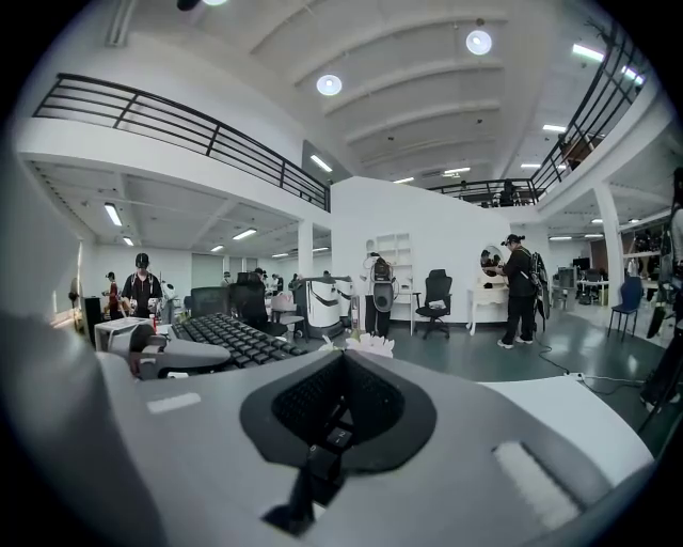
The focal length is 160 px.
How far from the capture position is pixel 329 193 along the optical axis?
3.88m

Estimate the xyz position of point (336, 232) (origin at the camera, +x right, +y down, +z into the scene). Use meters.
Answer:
(-0.195, -0.889, 3.650)

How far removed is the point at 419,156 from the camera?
189.88 inches

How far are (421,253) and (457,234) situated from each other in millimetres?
733

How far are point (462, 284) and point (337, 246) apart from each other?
2615 millimetres

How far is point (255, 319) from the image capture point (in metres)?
1.77

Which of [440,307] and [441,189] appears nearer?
[440,307]

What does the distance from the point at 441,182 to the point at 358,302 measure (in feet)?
19.52

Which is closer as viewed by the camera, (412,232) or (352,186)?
(412,232)

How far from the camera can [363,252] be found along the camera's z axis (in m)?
3.28

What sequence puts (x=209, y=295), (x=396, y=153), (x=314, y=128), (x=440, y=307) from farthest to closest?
(x=396, y=153), (x=314, y=128), (x=440, y=307), (x=209, y=295)

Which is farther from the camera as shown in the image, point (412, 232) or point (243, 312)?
point (412, 232)

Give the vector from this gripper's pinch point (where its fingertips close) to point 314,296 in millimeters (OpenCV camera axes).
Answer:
(-467, 340, 2323)

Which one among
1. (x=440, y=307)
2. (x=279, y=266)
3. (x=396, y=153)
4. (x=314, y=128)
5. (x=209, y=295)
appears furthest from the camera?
(x=279, y=266)

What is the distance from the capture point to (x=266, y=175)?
2562mm

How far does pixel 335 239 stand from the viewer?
12.016ft

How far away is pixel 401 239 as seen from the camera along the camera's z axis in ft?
9.44

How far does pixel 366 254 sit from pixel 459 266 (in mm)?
1742

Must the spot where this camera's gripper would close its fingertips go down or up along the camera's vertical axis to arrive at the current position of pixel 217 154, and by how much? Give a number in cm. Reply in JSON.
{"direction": "up", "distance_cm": 186.1}

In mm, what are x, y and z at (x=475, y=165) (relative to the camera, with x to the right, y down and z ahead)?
(4838, -3934, 4358)

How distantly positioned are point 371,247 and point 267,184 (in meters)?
2.22

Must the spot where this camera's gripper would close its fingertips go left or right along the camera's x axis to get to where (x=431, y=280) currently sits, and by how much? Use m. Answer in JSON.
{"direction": "right", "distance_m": 1.488}

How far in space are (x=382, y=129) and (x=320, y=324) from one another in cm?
563.0

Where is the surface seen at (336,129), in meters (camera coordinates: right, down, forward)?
(-0.266, -4.412, 4.089)

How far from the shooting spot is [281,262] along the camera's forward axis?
6.50 metres

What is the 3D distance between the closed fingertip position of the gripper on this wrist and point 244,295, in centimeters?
205.1

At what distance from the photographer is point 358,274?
332.1 centimetres
